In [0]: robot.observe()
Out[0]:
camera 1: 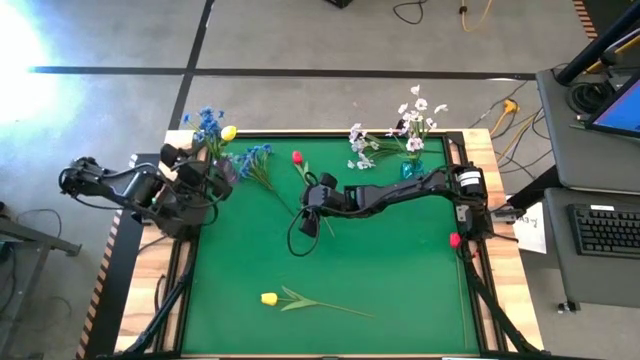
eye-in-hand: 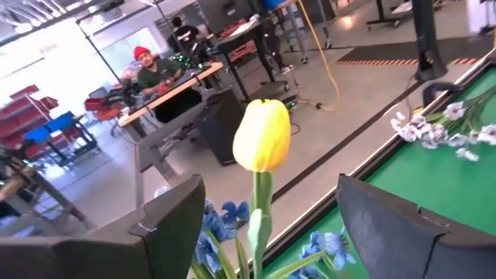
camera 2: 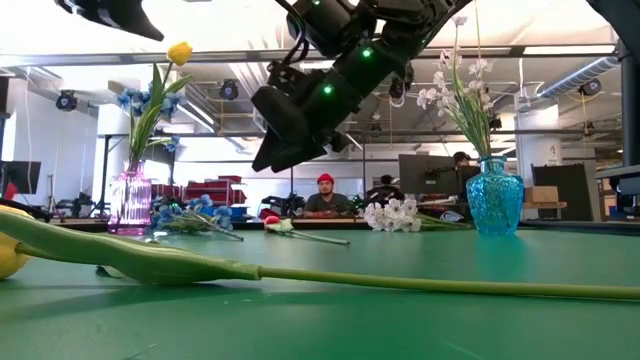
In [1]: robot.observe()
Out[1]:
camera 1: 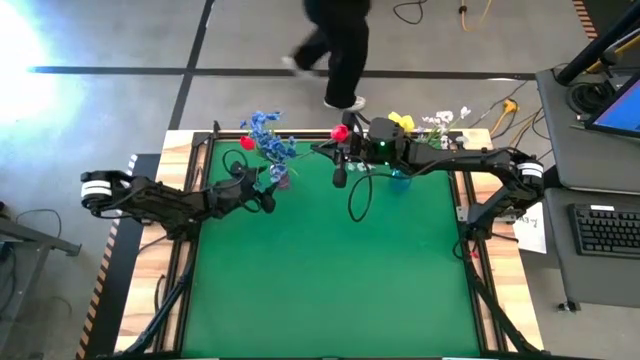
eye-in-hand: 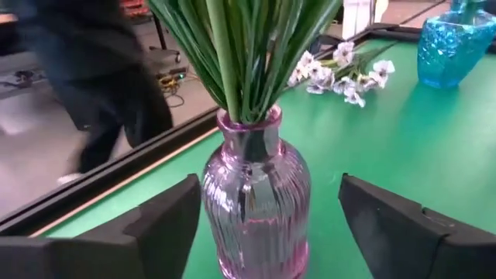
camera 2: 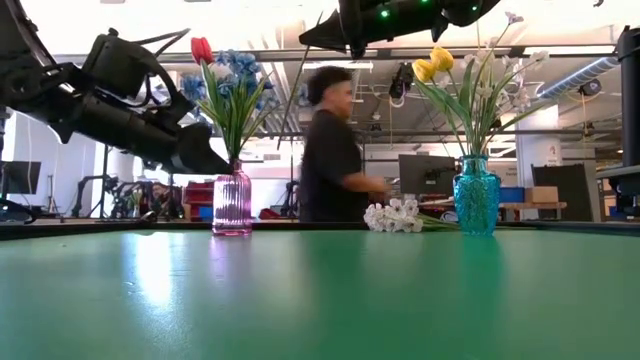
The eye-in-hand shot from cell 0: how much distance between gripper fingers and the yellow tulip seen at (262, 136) 3.7cm
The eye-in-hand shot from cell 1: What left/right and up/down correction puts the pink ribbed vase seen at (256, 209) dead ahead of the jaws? 0.7cm left, 1.5cm down
